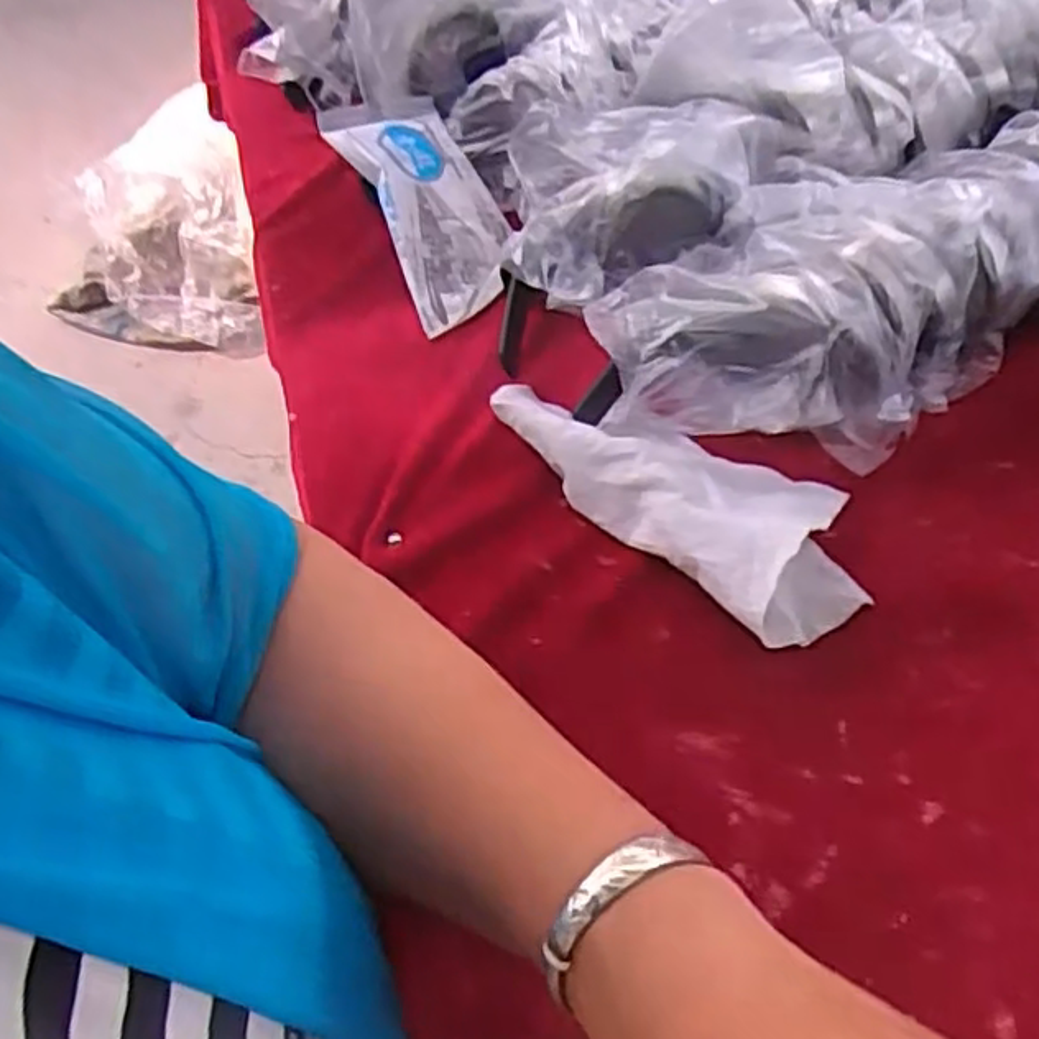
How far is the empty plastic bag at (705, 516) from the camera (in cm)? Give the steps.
Edges: (491, 398), (838, 514)
Actual size: about 16.1 cm
Size in pixels = sqrt((838 - 491)^2 + (514 - 398)^2) = 366 px
Focal length: about 960 px
Distance = focal length * actual size / size in pixels = 960 * 16.1 / 366 = 42.2 cm
